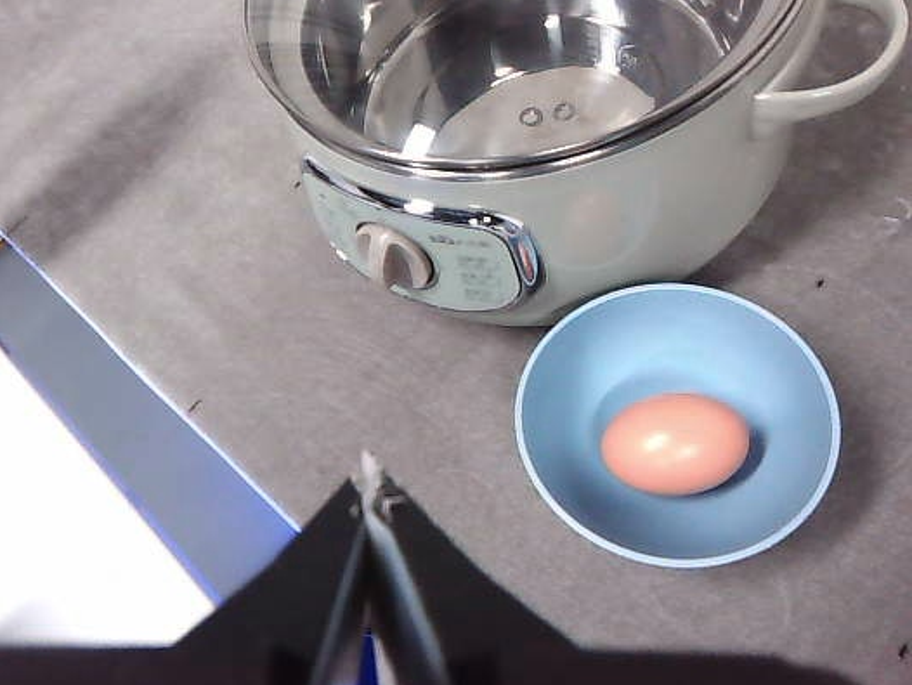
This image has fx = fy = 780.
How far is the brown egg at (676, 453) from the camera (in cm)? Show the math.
True size ≈ 4.2 cm
Opposite edges: (676, 394), (676, 495)
Apparent size = 495 − 394 = 101 px
Depth = focal length × true size ÷ apparent size = 780 × 4.2 ÷ 101 = 32.4 cm
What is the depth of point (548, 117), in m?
0.442
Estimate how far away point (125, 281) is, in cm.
50.3
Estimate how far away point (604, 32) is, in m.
0.426
